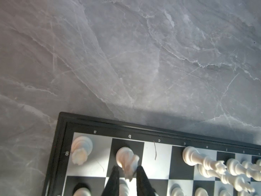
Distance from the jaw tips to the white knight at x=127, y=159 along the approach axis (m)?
Looks like 0.012 meters.
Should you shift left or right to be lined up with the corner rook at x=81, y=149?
That's left.
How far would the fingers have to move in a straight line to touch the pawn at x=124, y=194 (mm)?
Around 31 millimeters, I'd say.
